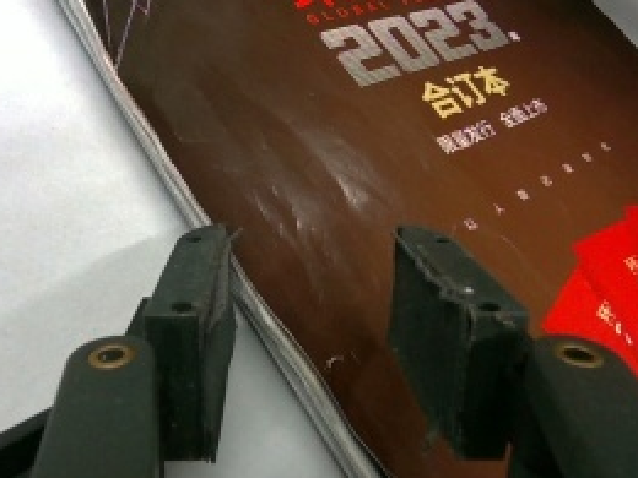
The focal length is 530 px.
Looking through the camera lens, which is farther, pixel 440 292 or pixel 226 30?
pixel 226 30

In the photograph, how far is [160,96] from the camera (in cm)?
11.1

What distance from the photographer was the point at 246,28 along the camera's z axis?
138mm

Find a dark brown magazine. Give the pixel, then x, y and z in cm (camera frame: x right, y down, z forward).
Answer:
[391, 170], at (1.8, -1.7, 13.4)

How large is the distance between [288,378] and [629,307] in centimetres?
10.8

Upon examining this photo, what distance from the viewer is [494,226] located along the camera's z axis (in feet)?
0.469

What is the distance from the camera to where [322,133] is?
0.129 meters

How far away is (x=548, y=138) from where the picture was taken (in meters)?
0.179

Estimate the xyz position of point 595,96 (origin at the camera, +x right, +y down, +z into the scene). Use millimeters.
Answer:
(101, -53, 204)

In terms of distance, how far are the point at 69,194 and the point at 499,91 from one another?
5.42 inches

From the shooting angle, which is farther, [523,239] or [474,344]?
[523,239]

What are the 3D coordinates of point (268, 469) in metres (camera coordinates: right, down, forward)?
(-0.010, 0.044, 0.102)

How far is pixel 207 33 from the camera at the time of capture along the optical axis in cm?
12.9

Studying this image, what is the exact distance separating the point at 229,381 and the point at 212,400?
0.75 inches

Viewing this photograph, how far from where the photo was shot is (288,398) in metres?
0.094

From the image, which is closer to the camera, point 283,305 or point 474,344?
point 474,344

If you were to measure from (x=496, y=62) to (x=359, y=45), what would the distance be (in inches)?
2.17

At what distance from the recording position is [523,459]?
0.069 m
